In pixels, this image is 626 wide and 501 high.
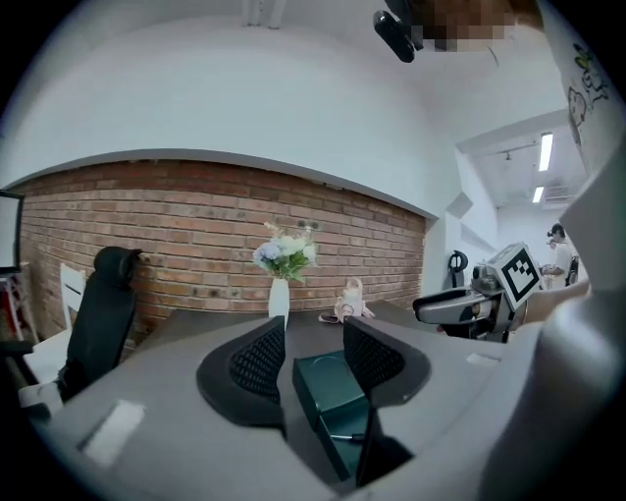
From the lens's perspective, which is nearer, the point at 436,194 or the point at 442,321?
the point at 442,321

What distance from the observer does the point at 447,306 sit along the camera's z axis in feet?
0.511

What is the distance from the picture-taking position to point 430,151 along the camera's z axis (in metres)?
0.939

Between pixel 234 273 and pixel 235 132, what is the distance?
596 mm

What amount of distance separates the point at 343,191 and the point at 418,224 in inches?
30.81

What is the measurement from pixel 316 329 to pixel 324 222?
511mm

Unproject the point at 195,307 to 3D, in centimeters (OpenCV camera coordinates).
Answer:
(-52.8, 26.1, 54.6)

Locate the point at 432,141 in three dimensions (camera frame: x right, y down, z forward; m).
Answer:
(1.107, -1.004, 0.958)

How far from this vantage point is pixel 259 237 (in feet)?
2.124

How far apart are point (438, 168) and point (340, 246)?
47.76 inches

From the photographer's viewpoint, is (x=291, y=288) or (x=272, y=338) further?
(x=291, y=288)

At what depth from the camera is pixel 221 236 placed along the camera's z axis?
585mm

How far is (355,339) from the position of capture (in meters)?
0.077

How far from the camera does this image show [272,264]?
485mm

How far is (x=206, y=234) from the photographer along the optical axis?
0.561 meters

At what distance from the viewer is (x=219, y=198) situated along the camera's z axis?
0.572m

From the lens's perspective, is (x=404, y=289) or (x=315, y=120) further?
(x=404, y=289)
